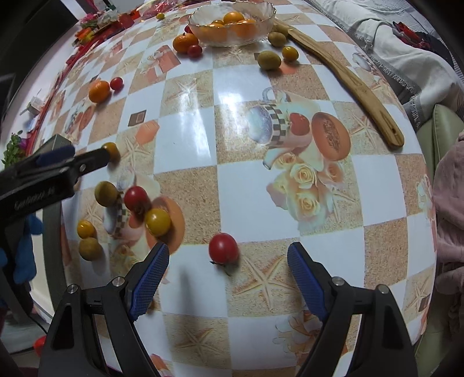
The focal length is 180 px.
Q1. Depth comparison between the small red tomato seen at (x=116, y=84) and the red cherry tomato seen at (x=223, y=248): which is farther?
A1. the small red tomato

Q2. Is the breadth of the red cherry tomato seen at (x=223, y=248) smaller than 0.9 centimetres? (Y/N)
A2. N

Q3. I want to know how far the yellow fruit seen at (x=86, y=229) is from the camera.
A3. 0.146 metres

